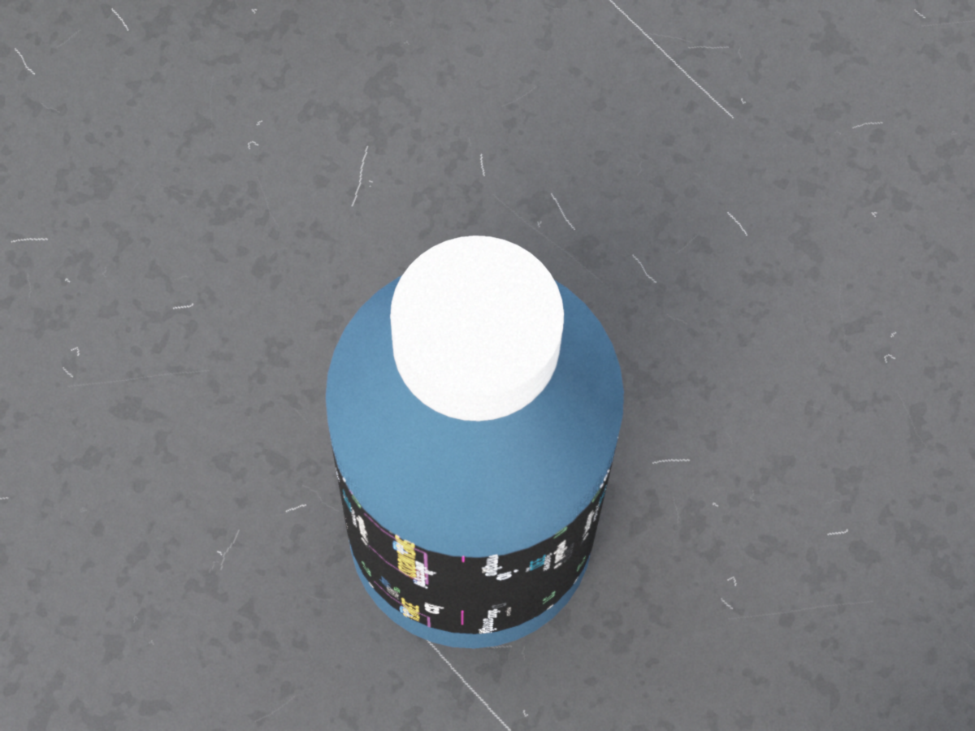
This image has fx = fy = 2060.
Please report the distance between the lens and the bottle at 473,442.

About 373 mm

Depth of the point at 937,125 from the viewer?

About 526 mm

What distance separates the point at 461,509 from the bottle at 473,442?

About 17 mm

